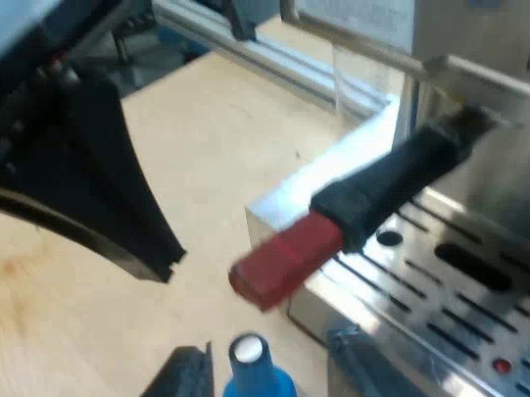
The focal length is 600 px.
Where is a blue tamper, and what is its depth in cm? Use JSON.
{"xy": [257, 386], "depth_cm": 37.0}
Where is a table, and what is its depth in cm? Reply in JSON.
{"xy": [23, 323], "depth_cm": 48.1}
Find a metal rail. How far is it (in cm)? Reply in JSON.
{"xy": [257, 49], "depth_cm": 67.6}
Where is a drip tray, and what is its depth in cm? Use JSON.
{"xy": [462, 304], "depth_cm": 38.2}
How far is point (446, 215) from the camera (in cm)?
43.7
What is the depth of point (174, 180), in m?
0.583
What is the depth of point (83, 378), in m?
0.441
